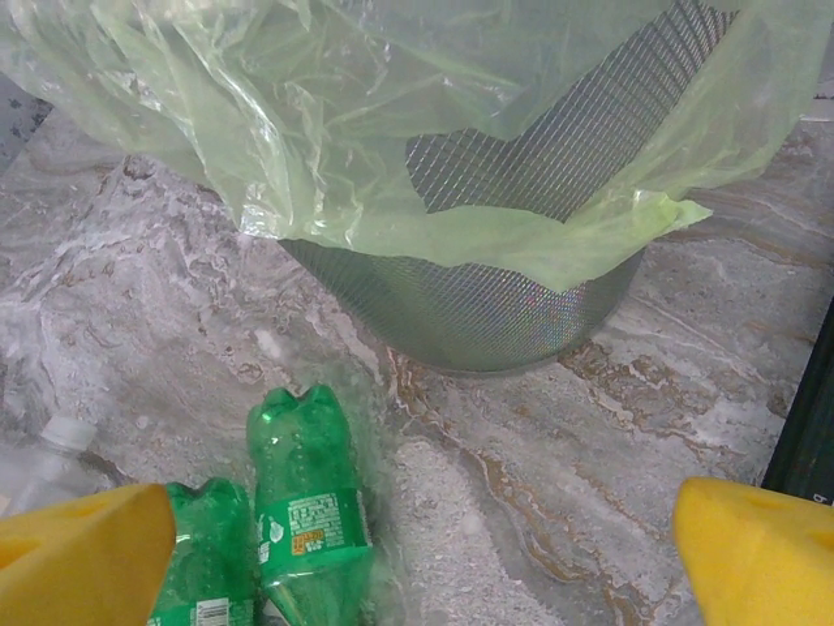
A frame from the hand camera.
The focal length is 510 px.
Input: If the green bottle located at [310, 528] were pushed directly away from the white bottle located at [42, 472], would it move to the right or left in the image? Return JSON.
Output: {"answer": "right"}
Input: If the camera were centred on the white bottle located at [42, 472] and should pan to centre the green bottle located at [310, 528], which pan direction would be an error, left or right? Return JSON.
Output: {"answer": "left"}
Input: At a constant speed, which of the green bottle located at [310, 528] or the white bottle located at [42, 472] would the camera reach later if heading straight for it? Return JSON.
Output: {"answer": "the white bottle"}
